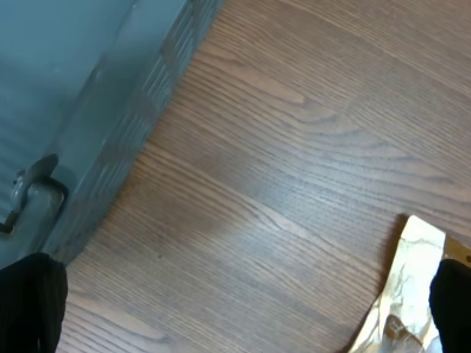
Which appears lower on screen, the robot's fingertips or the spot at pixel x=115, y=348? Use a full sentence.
In the picture, the spot at pixel x=115, y=348 appears lower than the robot's fingertips.

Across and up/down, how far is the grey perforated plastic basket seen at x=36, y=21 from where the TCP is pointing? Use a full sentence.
The sideways and vertical offset from the gripper's axis to the grey perforated plastic basket is 8.6 inches to the left and 0.3 inches up.

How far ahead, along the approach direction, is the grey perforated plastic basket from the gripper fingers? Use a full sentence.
The forward offset of the grey perforated plastic basket from the gripper's fingertips along the tool axis is 13.5 inches.

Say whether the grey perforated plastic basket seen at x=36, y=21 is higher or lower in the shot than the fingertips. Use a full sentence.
In the shot, the grey perforated plastic basket seen at x=36, y=21 appears higher than the fingertips.

